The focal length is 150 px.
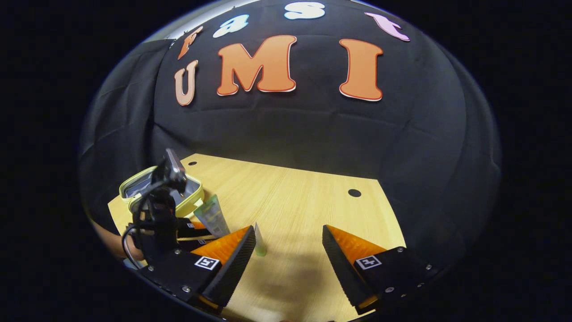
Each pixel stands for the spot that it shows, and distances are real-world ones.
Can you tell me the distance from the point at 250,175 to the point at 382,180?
60.6 centimetres

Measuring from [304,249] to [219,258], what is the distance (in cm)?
27.8

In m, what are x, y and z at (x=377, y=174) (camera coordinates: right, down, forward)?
(0.409, 0.045, 0.553)

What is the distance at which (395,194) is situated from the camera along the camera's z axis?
568 millimetres

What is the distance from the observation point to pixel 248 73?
1.434 feet

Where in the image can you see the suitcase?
(134, 185)

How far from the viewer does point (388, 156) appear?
49.0 centimetres

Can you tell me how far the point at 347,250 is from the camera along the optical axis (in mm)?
90

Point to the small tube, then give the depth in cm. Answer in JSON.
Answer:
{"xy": [259, 239], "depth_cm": 29.0}

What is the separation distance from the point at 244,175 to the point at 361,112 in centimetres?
55.1

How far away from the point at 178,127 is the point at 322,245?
1028 mm

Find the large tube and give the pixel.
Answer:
(211, 217)

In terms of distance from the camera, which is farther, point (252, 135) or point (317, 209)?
point (252, 135)

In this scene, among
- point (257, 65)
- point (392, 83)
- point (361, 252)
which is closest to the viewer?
point (361, 252)

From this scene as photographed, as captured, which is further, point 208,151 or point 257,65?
point 208,151

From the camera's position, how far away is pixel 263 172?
0.633m

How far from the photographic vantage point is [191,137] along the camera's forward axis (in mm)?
725

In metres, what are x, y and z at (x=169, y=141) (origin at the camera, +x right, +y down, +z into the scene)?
(-0.906, -0.209, 0.809)

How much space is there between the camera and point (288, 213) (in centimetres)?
41.1

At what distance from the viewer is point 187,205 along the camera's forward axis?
0.333m
